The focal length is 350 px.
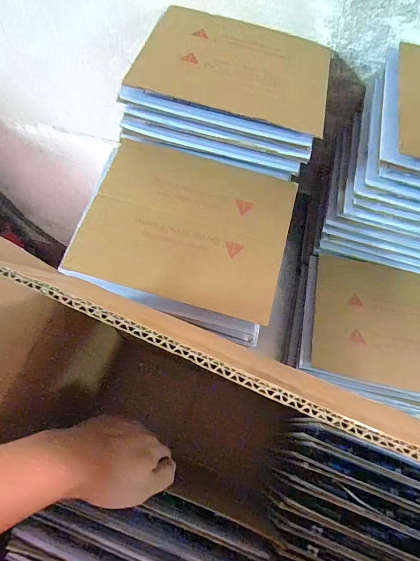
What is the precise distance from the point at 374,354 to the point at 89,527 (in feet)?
1.361

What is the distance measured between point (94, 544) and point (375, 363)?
412 millimetres

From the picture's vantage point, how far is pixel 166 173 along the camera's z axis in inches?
17.00

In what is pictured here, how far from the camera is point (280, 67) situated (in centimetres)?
43.1

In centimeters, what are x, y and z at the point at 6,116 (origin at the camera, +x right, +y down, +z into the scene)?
(-43.2, -34.8, 74.8)

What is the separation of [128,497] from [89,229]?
0.260m

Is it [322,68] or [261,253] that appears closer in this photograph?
[261,253]

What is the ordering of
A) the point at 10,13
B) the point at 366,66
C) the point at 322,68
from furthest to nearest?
the point at 10,13, the point at 366,66, the point at 322,68

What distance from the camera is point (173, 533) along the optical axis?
34.2 cm

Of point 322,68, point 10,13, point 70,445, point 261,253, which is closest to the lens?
point 70,445

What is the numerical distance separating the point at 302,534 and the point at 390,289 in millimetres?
354

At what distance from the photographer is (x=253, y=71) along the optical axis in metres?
0.423

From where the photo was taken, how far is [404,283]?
21.52 inches

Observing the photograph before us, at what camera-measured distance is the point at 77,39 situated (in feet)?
1.798

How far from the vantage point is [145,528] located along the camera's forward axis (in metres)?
0.339

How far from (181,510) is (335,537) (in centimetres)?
16.3

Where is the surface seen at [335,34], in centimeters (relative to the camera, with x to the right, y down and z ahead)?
(16.2, -31.9, 45.8)

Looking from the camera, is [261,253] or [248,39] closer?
[261,253]

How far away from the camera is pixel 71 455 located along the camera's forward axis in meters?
0.276

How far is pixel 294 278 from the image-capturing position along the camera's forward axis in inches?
23.08

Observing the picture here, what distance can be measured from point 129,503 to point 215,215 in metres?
0.296

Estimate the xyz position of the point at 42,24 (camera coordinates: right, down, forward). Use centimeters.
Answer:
(-25.8, -39.4, 54.4)
